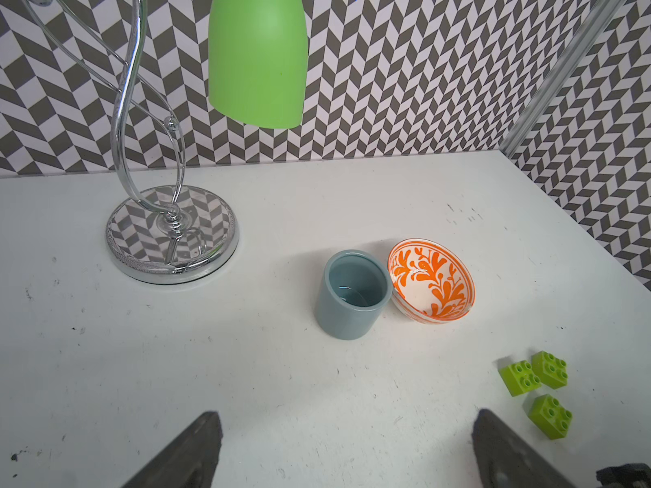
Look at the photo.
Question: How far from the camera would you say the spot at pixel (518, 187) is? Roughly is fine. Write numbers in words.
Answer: Sixty-four centimetres.

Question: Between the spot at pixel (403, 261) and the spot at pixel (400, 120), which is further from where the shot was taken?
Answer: The spot at pixel (400, 120).

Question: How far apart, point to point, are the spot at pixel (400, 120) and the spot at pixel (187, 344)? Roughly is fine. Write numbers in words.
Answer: Fifty-four centimetres.

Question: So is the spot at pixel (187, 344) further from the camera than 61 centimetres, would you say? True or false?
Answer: False.

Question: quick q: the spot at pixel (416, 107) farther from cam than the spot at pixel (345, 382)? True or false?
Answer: True.

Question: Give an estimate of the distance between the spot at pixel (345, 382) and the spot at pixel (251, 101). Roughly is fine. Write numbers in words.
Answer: Twenty-seven centimetres.

